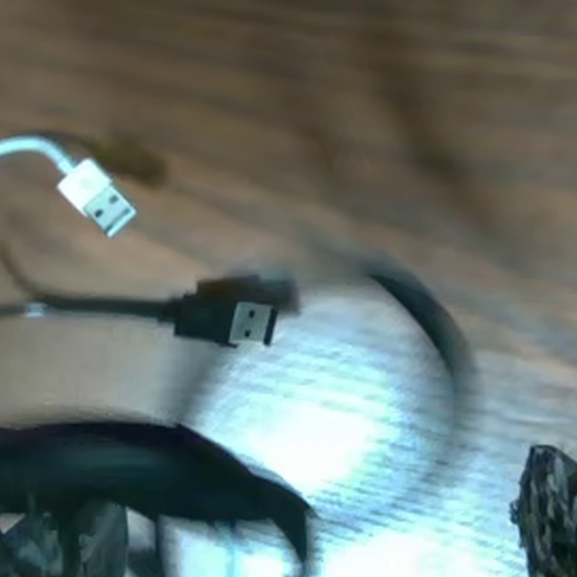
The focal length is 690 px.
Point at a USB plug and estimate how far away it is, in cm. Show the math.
Pixel: (88, 188)
Edges: (71, 170), (126, 225)
Size in pixels = sqrt((126 - 71)^2 + (225 - 170)^2) = 78 px
Real size ≈ 2.6 cm
Depth = focal length * real size / size in pixels = 690 * 2.6 / 78 = 23.0 cm
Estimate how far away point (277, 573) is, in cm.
22.7
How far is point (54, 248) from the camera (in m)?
0.238
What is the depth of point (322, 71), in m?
0.200
